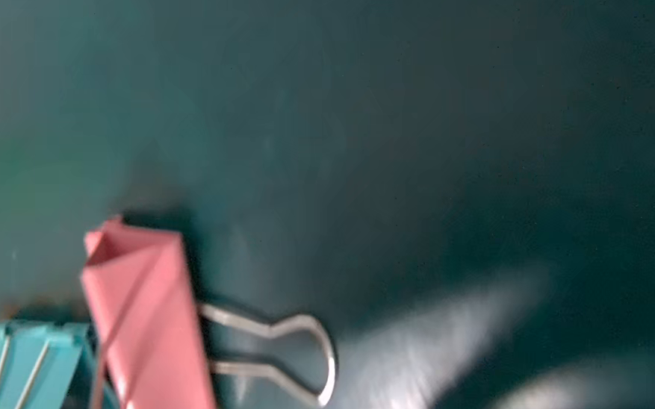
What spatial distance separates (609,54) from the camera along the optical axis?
69 mm

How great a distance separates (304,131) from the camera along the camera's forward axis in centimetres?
9.2

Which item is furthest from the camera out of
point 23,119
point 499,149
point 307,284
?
point 23,119

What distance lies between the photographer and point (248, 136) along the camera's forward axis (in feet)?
0.320

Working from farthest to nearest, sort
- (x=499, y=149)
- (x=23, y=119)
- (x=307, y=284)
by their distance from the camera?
(x=23, y=119)
(x=307, y=284)
(x=499, y=149)

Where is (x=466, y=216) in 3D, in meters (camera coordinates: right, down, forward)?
(0.022, 0.002, 0.083)

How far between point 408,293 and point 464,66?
3.7 cm

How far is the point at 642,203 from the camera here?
72 millimetres

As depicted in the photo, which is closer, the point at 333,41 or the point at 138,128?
the point at 333,41

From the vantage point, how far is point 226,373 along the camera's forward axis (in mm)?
120

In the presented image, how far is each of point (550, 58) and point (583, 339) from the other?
0.040 metres

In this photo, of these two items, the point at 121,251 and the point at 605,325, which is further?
the point at 121,251

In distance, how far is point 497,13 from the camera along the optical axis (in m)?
0.074

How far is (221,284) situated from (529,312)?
6.4 cm

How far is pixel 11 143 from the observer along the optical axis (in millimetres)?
133

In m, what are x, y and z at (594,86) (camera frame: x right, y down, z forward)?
(0.035, -0.014, 0.071)

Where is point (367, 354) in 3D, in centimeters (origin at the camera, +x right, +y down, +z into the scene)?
(0.8, 2.8, 10.0)

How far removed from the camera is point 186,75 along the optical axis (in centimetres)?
10.0

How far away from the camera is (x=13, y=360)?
14.6 cm

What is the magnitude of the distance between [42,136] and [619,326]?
13.2 cm

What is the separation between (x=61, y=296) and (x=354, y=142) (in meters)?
0.108
